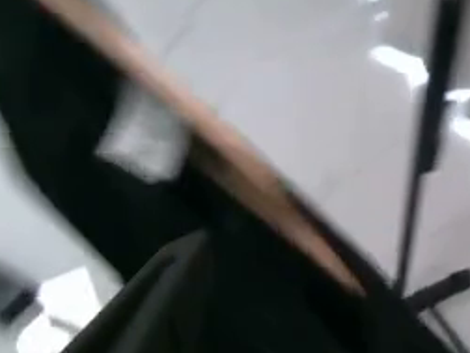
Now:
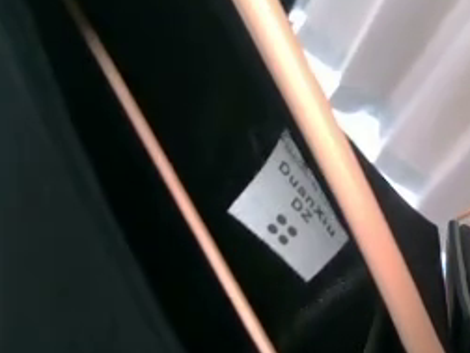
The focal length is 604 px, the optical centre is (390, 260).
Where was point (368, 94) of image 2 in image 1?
out of view
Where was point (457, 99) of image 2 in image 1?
out of view
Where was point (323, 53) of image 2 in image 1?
out of view
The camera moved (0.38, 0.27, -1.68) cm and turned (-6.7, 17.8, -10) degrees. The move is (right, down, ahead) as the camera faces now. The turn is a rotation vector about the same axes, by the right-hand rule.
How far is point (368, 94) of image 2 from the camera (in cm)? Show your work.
Same point in image 1: out of view, so can't triangulate
Estimated depth ≈ 143.2 cm
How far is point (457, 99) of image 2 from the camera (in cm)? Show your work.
Same point in image 1: out of view, so can't triangulate
Estimated depth ≈ 121.2 cm
